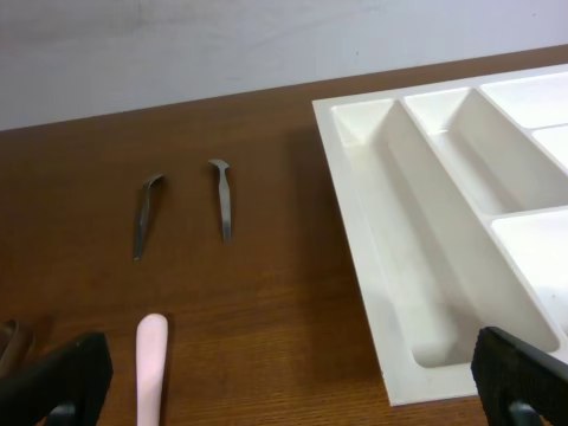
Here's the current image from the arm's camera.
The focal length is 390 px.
[request] To drag the tray at (502,169) toward the centre of the photo, which way should it be pulled, right or left?
[reply] left
[request] Seen from the wrist camera, should the robot steer its gripper left or right to retreat from the pink handle at (153,326)?
[reply] right
[request] From the camera's view, to which side is the pink handle at (153,326) displaced from the gripper, left or right?
[reply] left
[request] Suppose the robot wants the tray at (502,169) dead centre in its view. Should it rotate the camera right or left?
[reply] right
